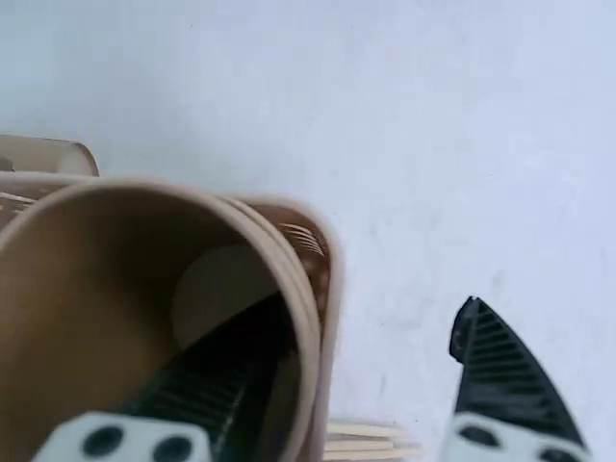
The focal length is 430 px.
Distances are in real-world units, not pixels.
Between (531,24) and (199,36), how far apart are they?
0.209 metres

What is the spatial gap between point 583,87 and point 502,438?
25.2 centimetres

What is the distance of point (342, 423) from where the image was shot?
0.243m

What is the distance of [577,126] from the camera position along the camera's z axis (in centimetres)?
25.5

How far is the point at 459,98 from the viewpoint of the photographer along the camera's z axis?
0.264 meters

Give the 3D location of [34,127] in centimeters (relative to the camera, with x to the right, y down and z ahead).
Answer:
(-19.3, -7.1, 29.6)

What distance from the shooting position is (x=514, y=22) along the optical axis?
10.41 inches

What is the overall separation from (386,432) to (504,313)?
9.5cm

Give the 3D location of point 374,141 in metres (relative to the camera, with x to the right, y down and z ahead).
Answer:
(0.036, -0.056, 0.267)

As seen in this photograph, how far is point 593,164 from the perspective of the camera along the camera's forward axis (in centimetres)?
25.2

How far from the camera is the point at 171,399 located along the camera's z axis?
85 millimetres

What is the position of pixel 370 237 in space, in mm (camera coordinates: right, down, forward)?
(32, 3, 259)

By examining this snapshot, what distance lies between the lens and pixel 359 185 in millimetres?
264

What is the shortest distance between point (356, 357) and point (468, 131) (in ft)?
0.491

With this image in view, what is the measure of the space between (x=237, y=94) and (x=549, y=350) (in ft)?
0.796

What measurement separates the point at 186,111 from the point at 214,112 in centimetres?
1.9

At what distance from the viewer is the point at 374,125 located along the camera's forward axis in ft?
0.882

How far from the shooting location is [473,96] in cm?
26.4
